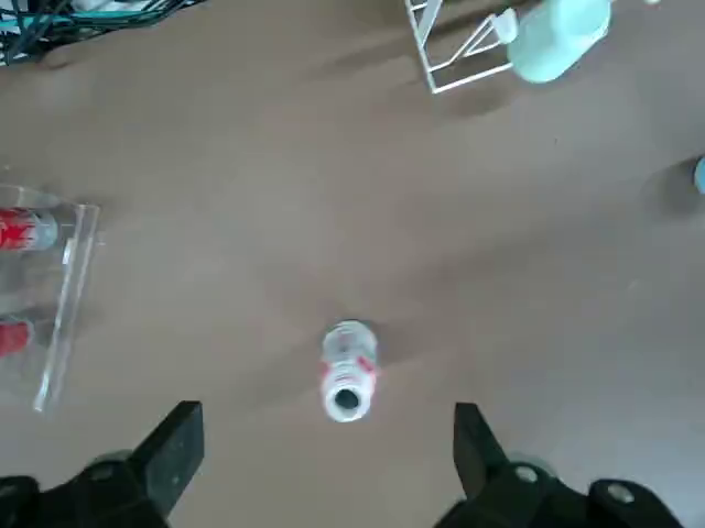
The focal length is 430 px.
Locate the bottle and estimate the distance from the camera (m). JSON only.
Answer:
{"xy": [349, 371], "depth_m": 0.430}

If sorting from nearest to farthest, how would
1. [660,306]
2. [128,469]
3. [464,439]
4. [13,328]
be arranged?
[128,469] → [464,439] → [13,328] → [660,306]

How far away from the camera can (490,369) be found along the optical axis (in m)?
0.594

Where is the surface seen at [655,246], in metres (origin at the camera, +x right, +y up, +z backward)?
(0.408, 0.031, -0.573)

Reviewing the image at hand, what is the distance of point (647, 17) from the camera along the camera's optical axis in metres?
0.539

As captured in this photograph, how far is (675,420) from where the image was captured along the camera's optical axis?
0.604 meters

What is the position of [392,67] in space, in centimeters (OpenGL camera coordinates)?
(4.9, 26.0, -54.5)

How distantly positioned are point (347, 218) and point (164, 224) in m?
0.245

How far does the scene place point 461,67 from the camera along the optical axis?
21.37 inches

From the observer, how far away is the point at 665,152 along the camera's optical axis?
0.558 m

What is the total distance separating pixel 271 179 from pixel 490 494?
1.705 feet

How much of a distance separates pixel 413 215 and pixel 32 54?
527mm

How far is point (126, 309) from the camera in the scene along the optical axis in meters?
0.583

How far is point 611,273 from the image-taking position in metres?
0.578

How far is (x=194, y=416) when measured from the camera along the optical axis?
0.133m

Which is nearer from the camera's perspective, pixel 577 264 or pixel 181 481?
pixel 181 481

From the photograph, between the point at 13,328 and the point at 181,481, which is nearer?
the point at 181,481

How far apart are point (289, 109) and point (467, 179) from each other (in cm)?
25.0
